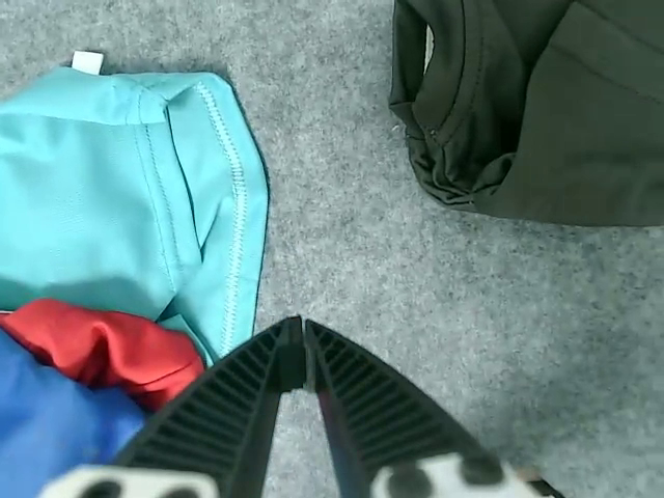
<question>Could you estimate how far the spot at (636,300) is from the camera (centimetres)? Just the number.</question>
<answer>23.3</answer>
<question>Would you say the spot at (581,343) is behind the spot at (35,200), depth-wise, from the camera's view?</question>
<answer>Yes.</answer>
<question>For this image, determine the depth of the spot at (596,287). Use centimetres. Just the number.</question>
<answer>23.1</answer>
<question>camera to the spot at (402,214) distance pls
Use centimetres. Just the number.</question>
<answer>21.8</answer>
